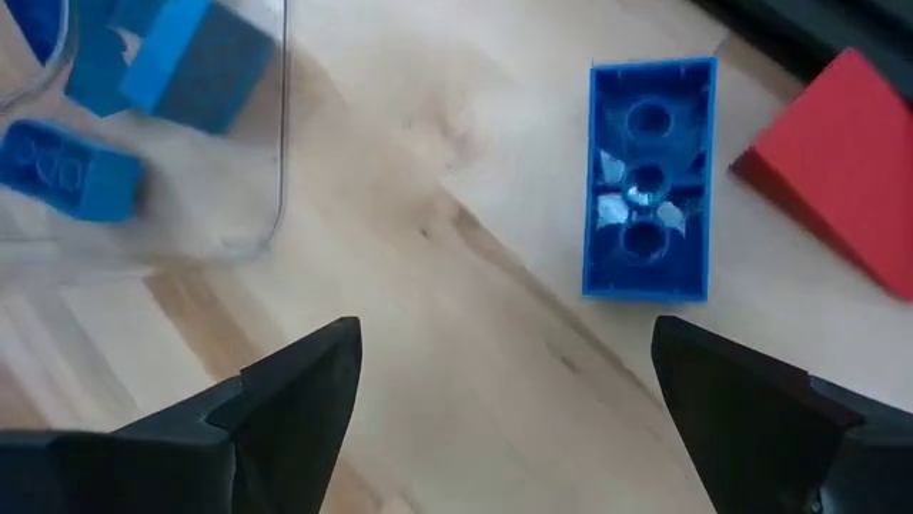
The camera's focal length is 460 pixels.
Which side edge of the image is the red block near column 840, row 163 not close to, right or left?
left
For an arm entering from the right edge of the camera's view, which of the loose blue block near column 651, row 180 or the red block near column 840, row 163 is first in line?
the red block
